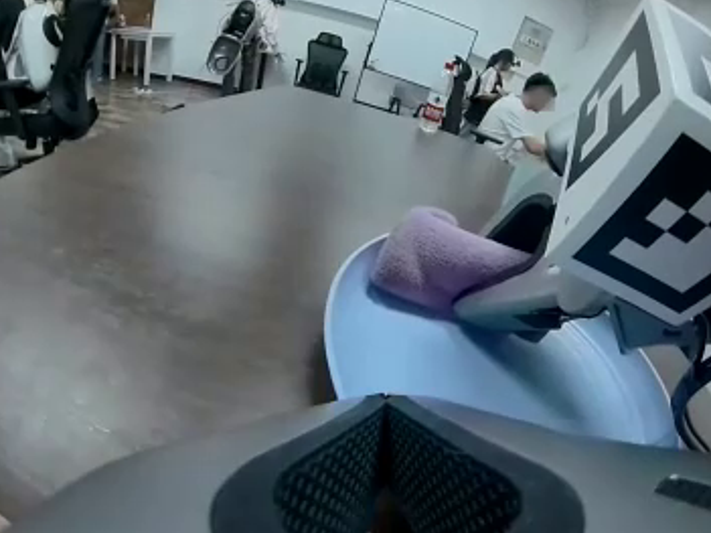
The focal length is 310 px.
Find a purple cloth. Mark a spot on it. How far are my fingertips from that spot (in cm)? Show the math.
Where the fingertips would meet: at (401, 391), depth ~ 11.0 cm
Purple cloth: at (430, 258), depth ~ 19.4 cm
Ahead = object depth - fingertip depth = 19.4 - 11.0 = 8.4 cm
Right of the fingertips ~ 2.4 cm
Down from the fingertips ~ -4.8 cm
Total distance = sqrt(ahead**2 + right**2 + down**2) = sqrt(8.4**2 + 2.4**2 + (-4.8)**2) = 10.0 cm
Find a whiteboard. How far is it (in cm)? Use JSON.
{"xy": [416, 43], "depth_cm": 368.5}
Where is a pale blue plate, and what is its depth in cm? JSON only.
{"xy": [570, 382], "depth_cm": 18.4}
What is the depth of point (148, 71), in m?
3.711
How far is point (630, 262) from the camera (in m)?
0.077
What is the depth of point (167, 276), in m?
0.176
